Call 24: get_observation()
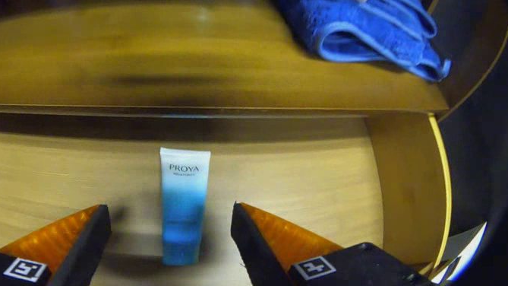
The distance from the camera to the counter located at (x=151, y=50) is 14.2 centimeters.
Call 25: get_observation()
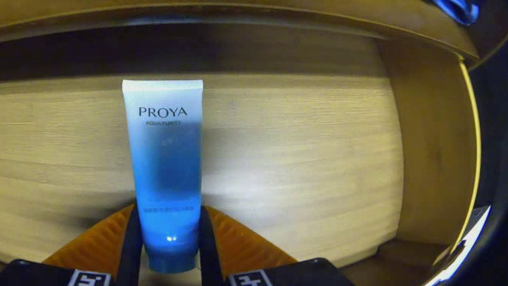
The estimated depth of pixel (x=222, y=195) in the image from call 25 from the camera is 19.7 centimeters.
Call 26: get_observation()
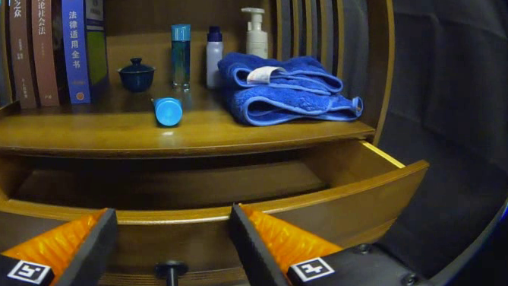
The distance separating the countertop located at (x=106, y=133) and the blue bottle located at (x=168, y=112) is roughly 8.3 centimeters.
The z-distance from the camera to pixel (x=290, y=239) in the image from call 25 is 20.7 centimeters.
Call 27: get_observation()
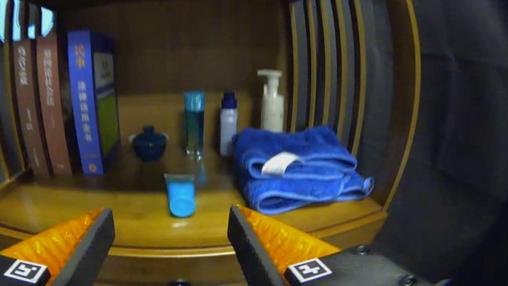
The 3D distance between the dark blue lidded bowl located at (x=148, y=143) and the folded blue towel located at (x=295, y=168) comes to 27.4 centimeters.
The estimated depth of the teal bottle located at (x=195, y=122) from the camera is 47.1 centimeters.
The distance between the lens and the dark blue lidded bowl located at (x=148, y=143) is 43.4 centimeters.
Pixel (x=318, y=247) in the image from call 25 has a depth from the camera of 21.4 centimeters.
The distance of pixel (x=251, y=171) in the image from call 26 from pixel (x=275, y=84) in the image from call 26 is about 18.1 centimeters.
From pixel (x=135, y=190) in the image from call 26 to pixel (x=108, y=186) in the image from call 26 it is 4.5 centimeters.
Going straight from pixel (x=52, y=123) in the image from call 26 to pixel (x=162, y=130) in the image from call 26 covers 16.1 centimeters.
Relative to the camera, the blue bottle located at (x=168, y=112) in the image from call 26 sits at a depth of 29.2 centimeters.
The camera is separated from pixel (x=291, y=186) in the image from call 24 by 25.9 centimeters.
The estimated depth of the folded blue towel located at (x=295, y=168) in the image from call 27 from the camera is 33.1 centimeters.
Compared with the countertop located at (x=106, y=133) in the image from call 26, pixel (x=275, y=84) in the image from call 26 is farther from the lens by 7.0 centimeters.
